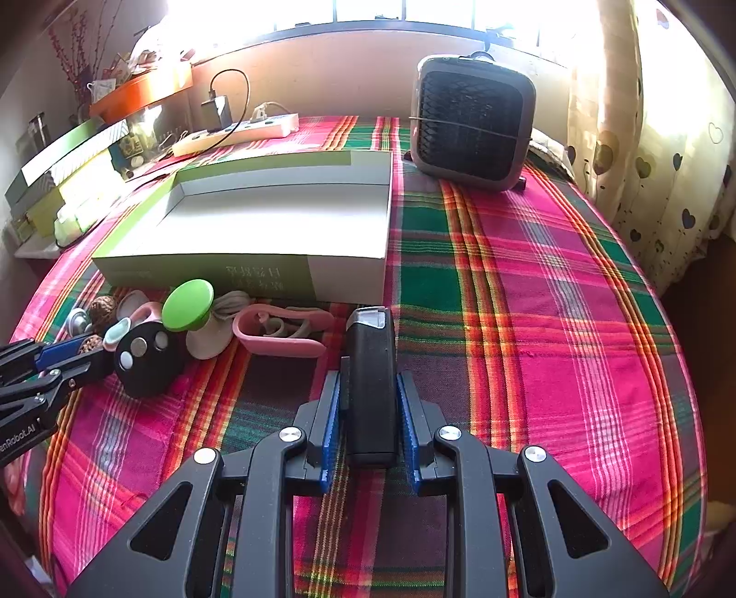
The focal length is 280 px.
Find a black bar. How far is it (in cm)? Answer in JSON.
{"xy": [370, 382], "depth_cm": 10.2}
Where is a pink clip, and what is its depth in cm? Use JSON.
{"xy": [280, 334], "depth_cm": 13.5}
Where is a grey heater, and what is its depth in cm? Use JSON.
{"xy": [471, 122], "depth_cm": 19.9}
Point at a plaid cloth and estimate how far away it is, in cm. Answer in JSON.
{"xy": [529, 322], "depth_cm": 14.9}
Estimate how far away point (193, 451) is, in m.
0.105
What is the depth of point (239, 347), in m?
0.143
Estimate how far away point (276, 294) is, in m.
0.159
